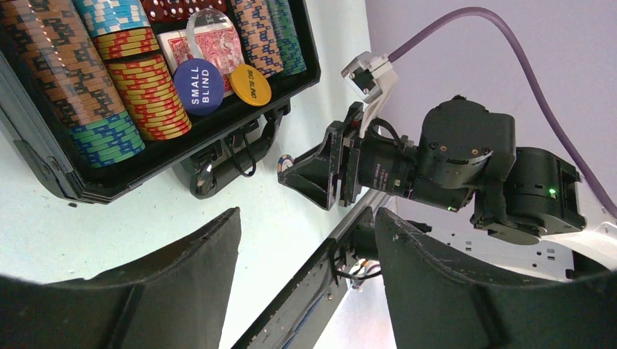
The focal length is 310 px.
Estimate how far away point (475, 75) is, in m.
0.674
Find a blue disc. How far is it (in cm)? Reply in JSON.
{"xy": [198, 79], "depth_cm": 26.5}
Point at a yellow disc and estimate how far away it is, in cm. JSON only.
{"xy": [249, 83], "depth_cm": 31.5}
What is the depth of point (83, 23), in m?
0.197
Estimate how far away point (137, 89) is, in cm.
21.6
